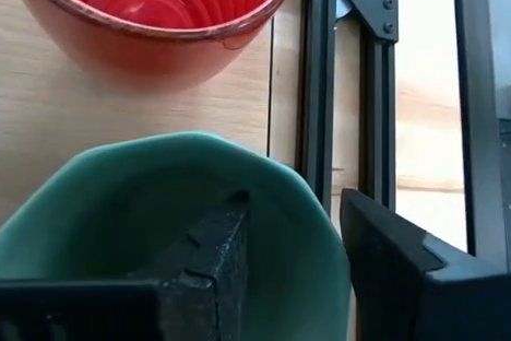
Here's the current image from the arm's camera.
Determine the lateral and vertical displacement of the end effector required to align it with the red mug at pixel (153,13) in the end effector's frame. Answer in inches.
2.7 left / 2.2 up
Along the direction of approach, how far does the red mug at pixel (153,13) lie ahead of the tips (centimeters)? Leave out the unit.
10.0
